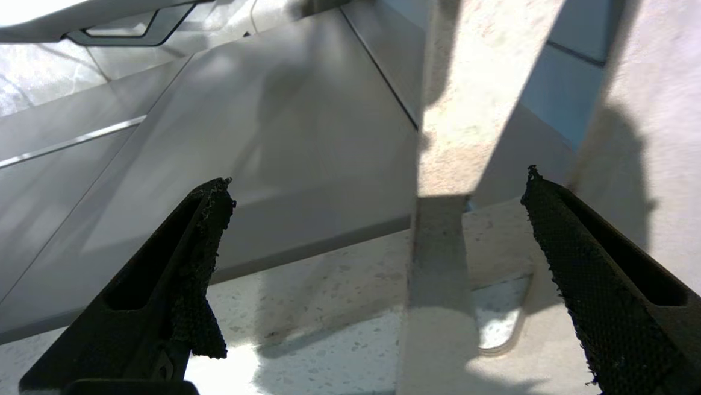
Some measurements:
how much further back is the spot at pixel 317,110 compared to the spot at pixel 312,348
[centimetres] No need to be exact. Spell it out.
twenty-two centimetres

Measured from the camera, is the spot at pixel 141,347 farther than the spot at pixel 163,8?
nope

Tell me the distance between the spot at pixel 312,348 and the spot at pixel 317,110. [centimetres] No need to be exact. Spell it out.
twenty-seven centimetres

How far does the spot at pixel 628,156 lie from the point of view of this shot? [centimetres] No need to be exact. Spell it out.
twelve centimetres

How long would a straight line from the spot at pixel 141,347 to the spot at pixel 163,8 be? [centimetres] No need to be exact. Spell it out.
seventy centimetres

